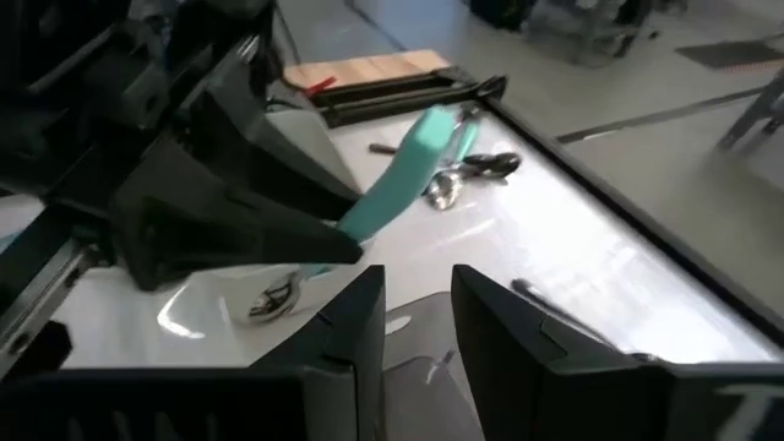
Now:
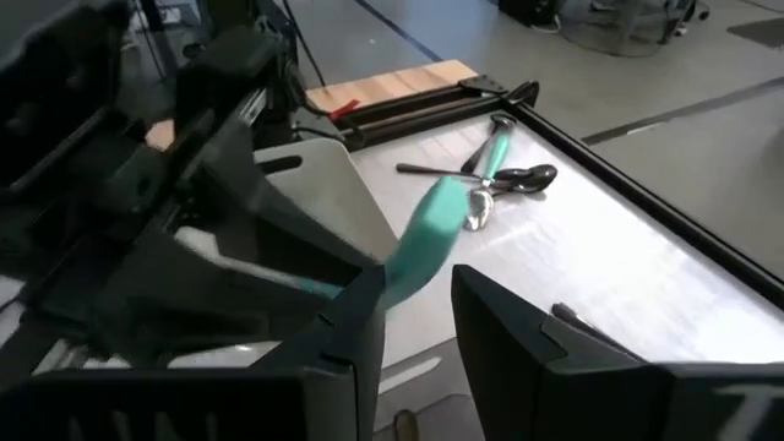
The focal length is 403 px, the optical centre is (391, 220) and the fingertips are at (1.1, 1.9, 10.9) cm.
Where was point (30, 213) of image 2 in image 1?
[47, 115]
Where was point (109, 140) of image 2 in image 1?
[117, 59]
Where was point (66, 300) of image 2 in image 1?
[82, 197]
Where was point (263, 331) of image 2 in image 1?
[257, 252]
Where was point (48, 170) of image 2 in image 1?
[65, 76]
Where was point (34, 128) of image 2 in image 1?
[57, 31]
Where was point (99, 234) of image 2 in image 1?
[107, 145]
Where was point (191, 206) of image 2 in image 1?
[187, 136]
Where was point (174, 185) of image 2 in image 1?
[173, 113]
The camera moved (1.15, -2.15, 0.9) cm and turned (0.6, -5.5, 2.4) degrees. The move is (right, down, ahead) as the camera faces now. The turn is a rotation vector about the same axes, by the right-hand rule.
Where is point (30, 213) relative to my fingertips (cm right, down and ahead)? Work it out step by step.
Match in image 1: (47, 115)
Lens distortion: small
Without the rotation = (47, 115) rotated by (-0.6, 5.5, -2.4) degrees = (106, 140)
Shift in x = 106 − 30 = 76 px
Pixels from centre = 106 − 391 = -285 px
Depth = (focal length × move right − pixels from centre × move ahead) / shift = (403 × 1.15 − (-285) × 0.9) / 76 = (463.45 − (-256.5)) / 76 = 719.95 / 76 = 9.5 cm
Right of the camera = (x − centre x) × depth / focal length = (30 − 391) × 9.5 / 403 = -8.5 cm
Down from the camera = (y − centre y) × depth / focal length = (213 − 220) × 9.5 / 403 = -0.2 cm
Offset = (right, down, depth) − fingertips = (-8.5, -0.2, 9.5) − (1.1, 1.9, 10.9) = (-9.6, -2.1, -1.4) cm
Between the fingers? no
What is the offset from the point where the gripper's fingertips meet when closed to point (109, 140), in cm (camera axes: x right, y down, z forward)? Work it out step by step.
Match in image 1: (117, 59)
Lens distortion: small
Without the rotation = (117, 59) rotated by (-0.6, 5.5, -2.4) degrees = (165, 83)
Shift in y = 83 − 140 = -57 px
Pixels from centre = 83 − 220 = -137 px
Depth = (focal length × move down − pixels from centre × move ahead) / shift = (403 × (-2.15) − (-137) × 0.9) / (-57) = (-866.45 − (-123.3)) / (-57) = -743.15 / (-57) = 13.0 cm
Right of the camera = (x − centre x) × depth / focal length = (109 − 391) × 13.0 / 403 = -9.1 cm
Down from the camera = (y − centre y) × depth / focal length = (140 − 220) × 13.0 / 403 = -2.6 cm
Offset = (right, down, depth) − fingertips = (-9.1, -2.6, 13.0) − (1.1, 1.9, 10.9) = (-10.2, -4.5, 2.1) cm
Between the fingers? no
